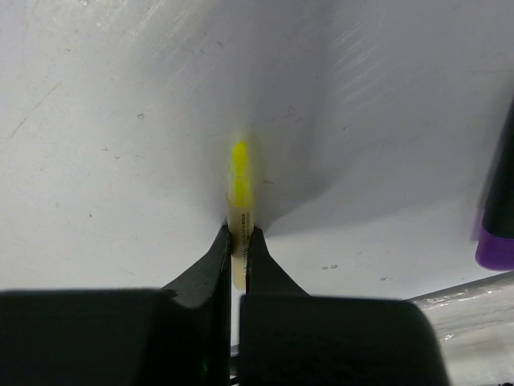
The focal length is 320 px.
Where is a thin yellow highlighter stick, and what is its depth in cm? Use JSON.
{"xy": [239, 196], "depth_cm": 11.8}
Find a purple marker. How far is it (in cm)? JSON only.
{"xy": [495, 251], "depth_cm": 13.9}
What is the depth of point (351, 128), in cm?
10.0
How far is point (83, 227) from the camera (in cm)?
14.4
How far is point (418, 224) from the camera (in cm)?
14.5
